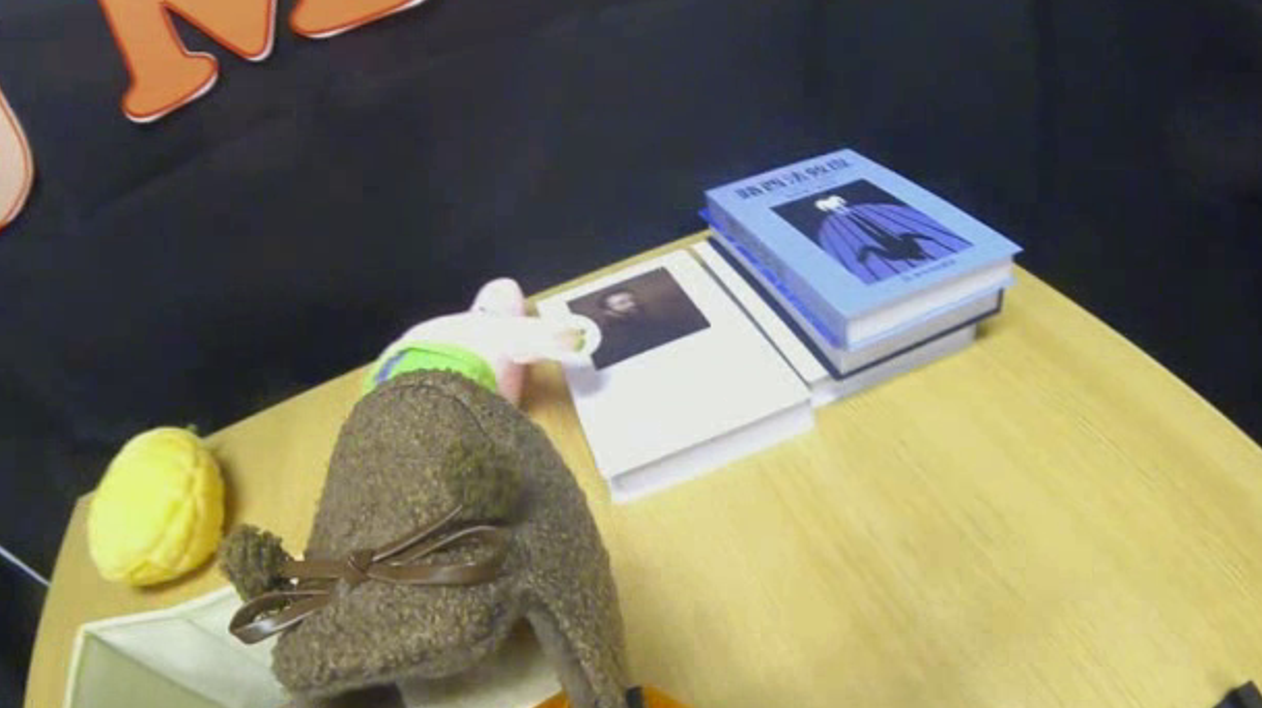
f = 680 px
In this picture, how far from the camera is the white book at (691, 392)?
a. 50 centimetres b. 28 centimetres
a.
Do you know how wide the white book at (691, 392) is?
a. 16 centimetres b. 4 centimetres c. 8 centimetres
a.
Could you tell me how far apart the yellow round plush at (156, 512) and the white book at (691, 392) really are?
a. 47 centimetres b. 103 centimetres
a.
